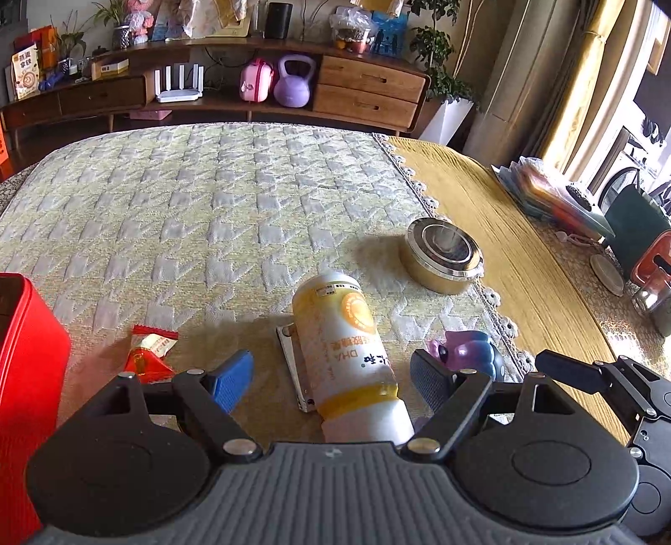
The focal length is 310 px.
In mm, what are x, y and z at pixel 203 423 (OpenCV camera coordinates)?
(-32, 36, 68)

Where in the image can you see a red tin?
[25, 377]

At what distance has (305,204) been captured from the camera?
0.300 m

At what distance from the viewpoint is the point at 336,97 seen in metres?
1.291

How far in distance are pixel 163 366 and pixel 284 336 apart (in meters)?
0.077

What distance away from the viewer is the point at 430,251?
25.6 centimetres

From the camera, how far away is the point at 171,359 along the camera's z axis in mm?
173

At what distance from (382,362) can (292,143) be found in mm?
329

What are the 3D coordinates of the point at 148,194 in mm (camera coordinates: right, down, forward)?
(-185, -85, 269)

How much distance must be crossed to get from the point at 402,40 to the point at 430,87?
37.3cm

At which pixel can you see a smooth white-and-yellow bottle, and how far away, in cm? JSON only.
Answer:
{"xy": [346, 354], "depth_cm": 15.3}

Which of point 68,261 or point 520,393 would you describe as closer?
point 520,393

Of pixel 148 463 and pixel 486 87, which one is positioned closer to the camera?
pixel 148 463

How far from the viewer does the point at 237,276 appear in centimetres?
22.7

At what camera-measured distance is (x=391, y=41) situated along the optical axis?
131.2cm

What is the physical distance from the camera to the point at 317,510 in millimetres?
44

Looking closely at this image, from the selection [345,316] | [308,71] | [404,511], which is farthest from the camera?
[308,71]

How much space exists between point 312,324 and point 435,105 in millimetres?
1557

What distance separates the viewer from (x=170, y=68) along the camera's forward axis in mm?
1175
